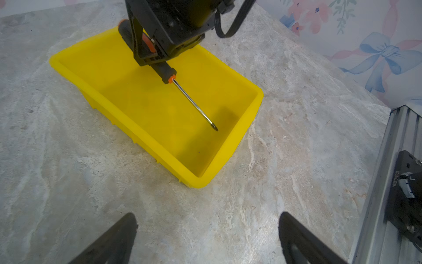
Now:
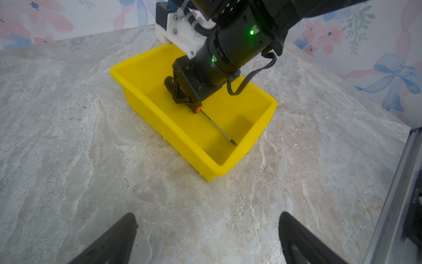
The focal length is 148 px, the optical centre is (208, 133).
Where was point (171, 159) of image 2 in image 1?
[148, 167]
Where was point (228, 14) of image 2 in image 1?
moved
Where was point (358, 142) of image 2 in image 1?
[345, 128]
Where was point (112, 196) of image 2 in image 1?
[76, 222]
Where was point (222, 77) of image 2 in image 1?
moved
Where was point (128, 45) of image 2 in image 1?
[85, 25]
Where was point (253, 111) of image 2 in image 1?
[239, 104]
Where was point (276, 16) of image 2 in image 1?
moved
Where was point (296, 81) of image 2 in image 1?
[284, 65]
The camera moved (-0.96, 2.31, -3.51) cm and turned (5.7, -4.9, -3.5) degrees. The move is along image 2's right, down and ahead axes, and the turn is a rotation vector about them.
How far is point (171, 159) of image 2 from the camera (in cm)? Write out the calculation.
In image 1: (148, 167)
Lens distortion: small
With the camera's turn undone = (148, 167) rotated by (-5.7, 4.9, 3.5) degrees = (159, 178)
Shift in y = 178 − 159 = 19 px
Pixels from centre = 178 − 133 = 45 px
Depth = (focal length × move down − pixels from centre × move ahead) ÷ shift = (148 × 2.31 − 45 × (-3.51)) ÷ 19 = (341.88 − (-157.95)) ÷ 19 = 499.83 ÷ 19 = 26.3 cm
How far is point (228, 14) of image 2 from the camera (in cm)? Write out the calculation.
In image 1: it moved, so can't triangulate
Estimated depth ≈ 16.7 cm
